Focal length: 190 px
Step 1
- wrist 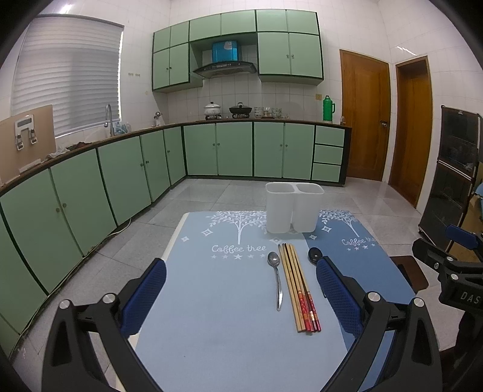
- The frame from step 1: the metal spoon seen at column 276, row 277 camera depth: 0.361m
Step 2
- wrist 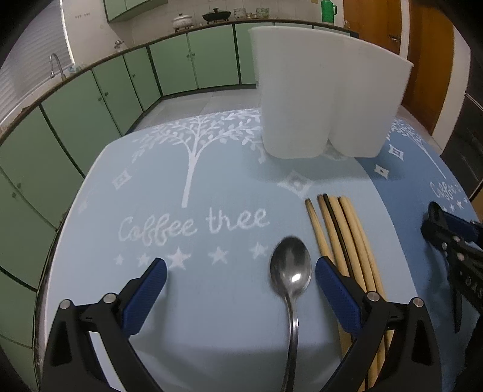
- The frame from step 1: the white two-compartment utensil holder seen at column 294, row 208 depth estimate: 0.472m
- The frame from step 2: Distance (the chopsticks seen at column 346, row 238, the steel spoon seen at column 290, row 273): 0.049m
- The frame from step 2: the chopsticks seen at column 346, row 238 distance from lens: 0.113m
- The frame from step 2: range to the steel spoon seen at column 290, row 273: 0.103m
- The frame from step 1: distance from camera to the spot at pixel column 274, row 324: 0.265m
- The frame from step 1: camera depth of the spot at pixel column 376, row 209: 1.620m
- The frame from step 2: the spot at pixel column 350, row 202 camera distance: 0.132m
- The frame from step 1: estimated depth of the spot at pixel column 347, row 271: 0.353m
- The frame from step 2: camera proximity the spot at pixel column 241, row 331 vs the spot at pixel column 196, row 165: the spot at pixel column 241, row 331
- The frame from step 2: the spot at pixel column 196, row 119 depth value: 0.240m
